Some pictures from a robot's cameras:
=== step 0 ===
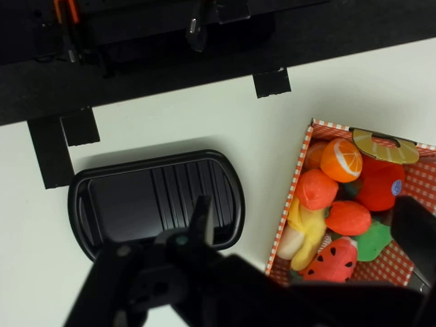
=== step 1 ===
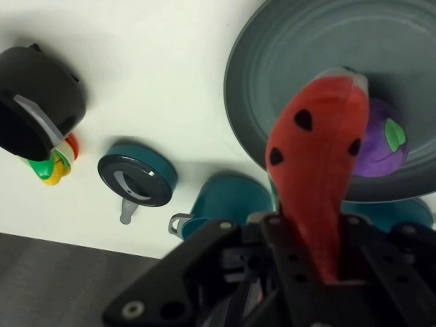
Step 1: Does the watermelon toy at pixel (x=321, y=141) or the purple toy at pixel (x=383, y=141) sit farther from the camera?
purple toy
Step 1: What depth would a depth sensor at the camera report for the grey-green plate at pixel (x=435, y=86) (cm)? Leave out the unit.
27.7
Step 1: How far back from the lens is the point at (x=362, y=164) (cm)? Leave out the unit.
26.1
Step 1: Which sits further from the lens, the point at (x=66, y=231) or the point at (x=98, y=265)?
point at (x=98, y=265)
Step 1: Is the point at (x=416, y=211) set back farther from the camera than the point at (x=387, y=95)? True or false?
true
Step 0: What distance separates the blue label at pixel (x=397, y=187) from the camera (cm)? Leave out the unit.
39.6
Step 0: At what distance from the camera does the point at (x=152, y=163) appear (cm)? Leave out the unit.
48.6
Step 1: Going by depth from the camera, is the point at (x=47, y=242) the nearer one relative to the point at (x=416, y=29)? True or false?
false
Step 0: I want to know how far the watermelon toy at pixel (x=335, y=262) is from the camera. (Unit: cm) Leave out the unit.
41.9
